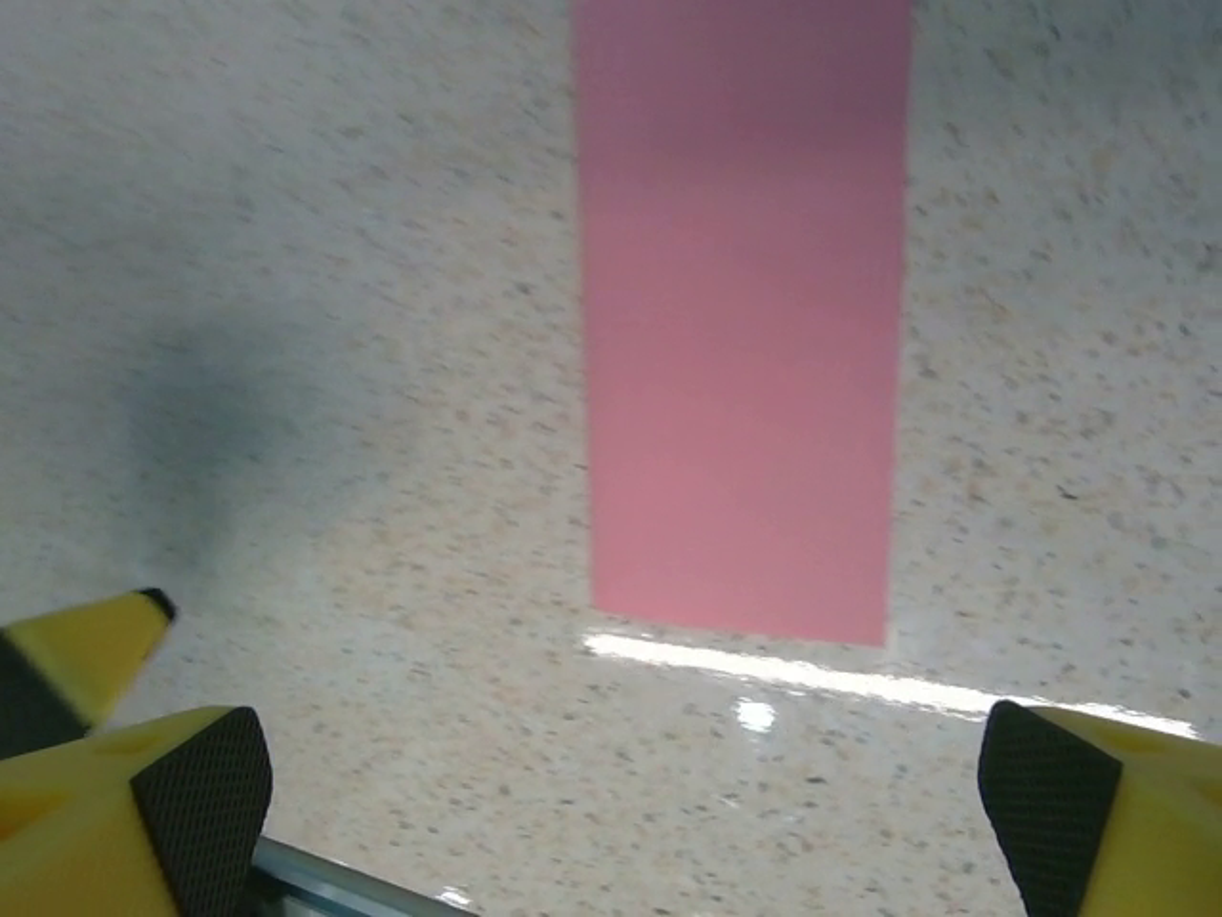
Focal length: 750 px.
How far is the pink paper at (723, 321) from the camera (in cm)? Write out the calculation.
Physical size: about 9.4 cm
Endpoints: (587, 321), (898, 321)
Size in pixels = 898 - 587 = 311 px
Distance from the camera = focal length * physical size / size in pixels = 750 * 9.4 / 311 = 22.7 cm
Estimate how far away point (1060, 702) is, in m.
0.202
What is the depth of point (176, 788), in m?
0.075
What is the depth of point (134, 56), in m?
0.311
